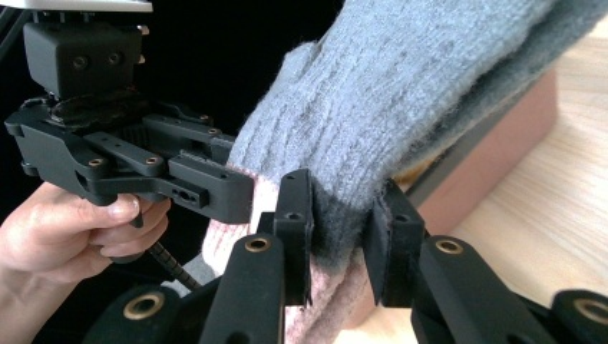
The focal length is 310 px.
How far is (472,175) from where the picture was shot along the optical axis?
0.20 metres

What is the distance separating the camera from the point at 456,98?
0.264 feet

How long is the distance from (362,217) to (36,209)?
0.582 feet

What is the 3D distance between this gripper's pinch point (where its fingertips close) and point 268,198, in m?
0.03

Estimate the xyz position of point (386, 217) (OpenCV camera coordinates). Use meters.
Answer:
(0.020, 0.011, 0.076)

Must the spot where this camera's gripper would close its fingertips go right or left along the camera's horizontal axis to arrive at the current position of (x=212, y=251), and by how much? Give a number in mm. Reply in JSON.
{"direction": "left", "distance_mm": 56}

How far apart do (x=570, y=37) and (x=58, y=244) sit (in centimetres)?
23.6

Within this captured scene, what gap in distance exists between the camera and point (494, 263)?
0.21 metres

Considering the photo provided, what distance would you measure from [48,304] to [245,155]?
0.20 m

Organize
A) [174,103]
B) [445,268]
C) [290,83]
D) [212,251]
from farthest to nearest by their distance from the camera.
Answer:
[174,103]
[212,251]
[290,83]
[445,268]

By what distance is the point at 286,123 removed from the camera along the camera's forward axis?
0.381 ft

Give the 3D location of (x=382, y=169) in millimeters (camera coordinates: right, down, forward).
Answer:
(22, -1, 87)

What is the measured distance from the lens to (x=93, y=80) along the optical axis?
17.1 cm

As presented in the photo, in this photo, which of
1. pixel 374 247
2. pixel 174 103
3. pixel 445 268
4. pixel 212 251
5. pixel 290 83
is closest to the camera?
pixel 445 268

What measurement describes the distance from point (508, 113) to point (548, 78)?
0.04 meters

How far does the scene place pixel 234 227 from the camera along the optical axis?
152mm

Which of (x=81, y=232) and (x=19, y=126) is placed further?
(x=81, y=232)

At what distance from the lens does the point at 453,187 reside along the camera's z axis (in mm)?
191

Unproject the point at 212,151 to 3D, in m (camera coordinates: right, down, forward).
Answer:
(-0.050, -0.011, 0.172)

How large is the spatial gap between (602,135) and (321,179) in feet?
0.71

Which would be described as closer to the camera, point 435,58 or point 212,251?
point 435,58

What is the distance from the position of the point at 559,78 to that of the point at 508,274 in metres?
0.15

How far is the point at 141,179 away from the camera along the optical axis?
13.6cm

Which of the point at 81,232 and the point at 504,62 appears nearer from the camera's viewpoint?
the point at 504,62

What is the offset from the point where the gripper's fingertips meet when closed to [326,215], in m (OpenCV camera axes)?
(-0.002, 0.006, -0.020)

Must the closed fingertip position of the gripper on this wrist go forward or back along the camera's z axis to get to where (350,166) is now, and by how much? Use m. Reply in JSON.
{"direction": "back", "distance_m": 0.022}

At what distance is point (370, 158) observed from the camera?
3.43 inches
